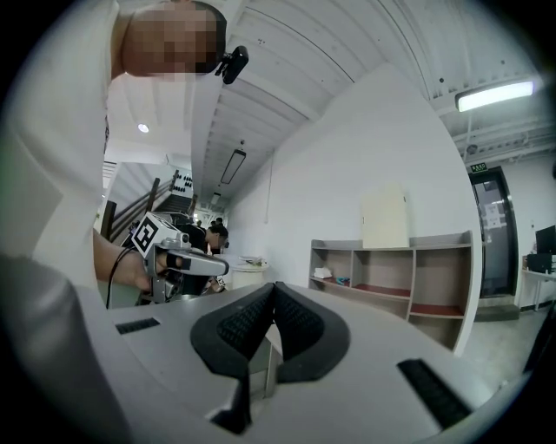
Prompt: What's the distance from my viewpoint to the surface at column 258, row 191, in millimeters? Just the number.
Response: 2508

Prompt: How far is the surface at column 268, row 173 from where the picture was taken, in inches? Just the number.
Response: 87.7

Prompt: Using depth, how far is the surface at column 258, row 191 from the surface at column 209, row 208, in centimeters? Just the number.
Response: 429.3

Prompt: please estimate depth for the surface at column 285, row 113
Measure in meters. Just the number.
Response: 1.488

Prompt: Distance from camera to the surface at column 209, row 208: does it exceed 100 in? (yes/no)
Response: Yes

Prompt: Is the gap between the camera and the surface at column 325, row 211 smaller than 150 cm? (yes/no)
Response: Yes

